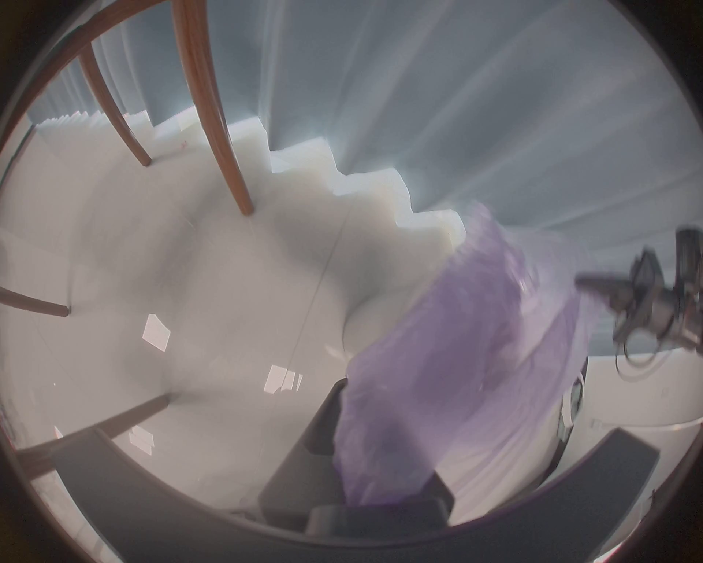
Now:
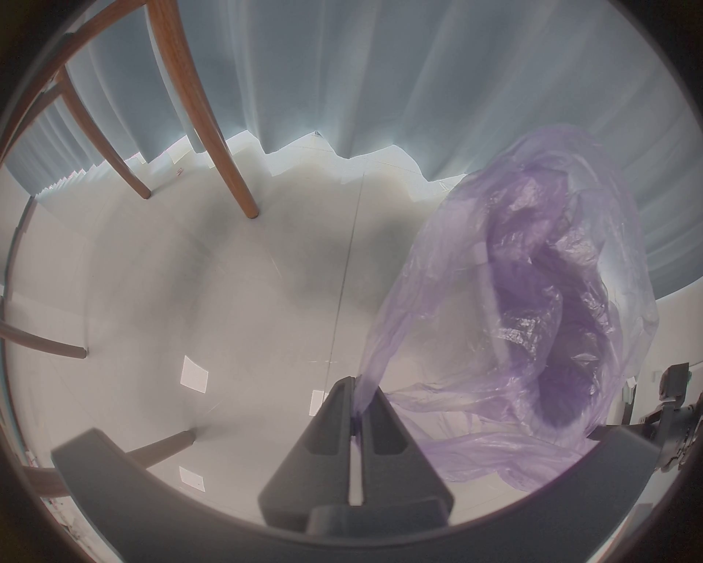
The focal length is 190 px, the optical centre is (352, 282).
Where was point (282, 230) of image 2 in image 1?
[272, 231]
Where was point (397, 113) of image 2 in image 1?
[402, 144]
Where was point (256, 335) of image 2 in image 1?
[235, 322]
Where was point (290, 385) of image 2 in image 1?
[258, 367]
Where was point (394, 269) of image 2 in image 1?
[362, 286]
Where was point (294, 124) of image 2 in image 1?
[305, 128]
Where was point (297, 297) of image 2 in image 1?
[275, 295]
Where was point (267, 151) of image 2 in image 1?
[272, 147]
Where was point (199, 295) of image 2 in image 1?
[188, 277]
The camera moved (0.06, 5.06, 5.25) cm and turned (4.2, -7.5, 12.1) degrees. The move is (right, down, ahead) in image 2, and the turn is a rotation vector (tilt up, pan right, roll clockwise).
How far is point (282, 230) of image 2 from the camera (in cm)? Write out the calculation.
In image 1: (272, 231)
Lens distortion: small
Without the rotation = (272, 231) rotated by (-4.2, 7.5, -12.1) degrees = (294, 262)
Disparity in y = 262 − 230 = 32 px
Pixels from centre = 262 − 282 = -20 px
Depth = (focal length × move down − pixels from centre × move ahead) / disparity = (190 × 5.06 − (-20) × 5.25) / 32 = (961.4 − (-105)) / 32 = 1066.4 / 32 = 33.3 cm
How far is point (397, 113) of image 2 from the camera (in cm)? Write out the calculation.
In image 1: (402, 144)
Lens distortion: too large to triangulate
Depth ≈ 29.6 cm
